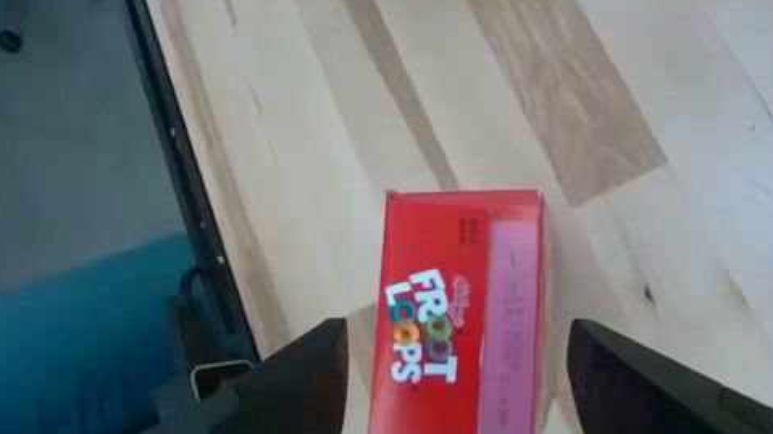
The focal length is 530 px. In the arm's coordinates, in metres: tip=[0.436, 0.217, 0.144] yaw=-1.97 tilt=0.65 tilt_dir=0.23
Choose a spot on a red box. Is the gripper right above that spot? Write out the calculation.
Red box: pixel (462, 389)
Going straight down, the gripper lands at: (493, 342)
Offset right in the picture ≈ -0.008 m
Offset up in the picture ≈ -0.012 m
Picture right, in the arm's axes = (cos(yaw), sin(yaw)) = (cos(-1.97), sin(-1.97)) = (-0.389, -0.921)
Picture up, in the arm's axes = (-sin(yaw), cos(yaw)) = (0.921, -0.389)
Move = offset right · picture right + offset up · picture up = -0.008 · (-0.389, -0.921) + (-0.012) · (0.921, -0.389) = (-0.008, 0.012) m
New position = tip + move = (0.436, 0.217) + (-0.008, 0.012) = (0.428, 0.229) m
Distance to move = √((-0.008)² + 0.012²) = 0.014 m
Lined up (within 0.02 m)? 0.014 < 0.02, so yes
